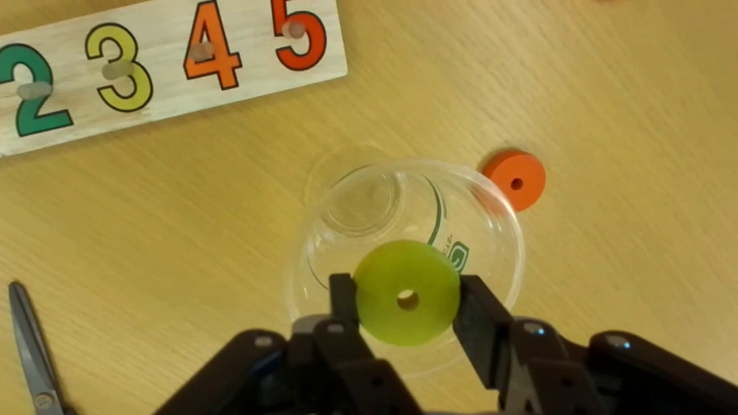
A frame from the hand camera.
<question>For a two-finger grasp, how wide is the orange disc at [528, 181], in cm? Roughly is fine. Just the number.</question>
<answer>3</answer>
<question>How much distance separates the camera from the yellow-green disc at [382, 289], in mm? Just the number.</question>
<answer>166</answer>
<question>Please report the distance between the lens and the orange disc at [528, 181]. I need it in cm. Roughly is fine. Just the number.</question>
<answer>29</answer>
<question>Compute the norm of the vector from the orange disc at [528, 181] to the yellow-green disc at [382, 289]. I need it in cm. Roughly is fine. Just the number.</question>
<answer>17</answer>
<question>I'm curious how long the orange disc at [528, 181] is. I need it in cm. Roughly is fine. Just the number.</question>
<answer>4</answer>
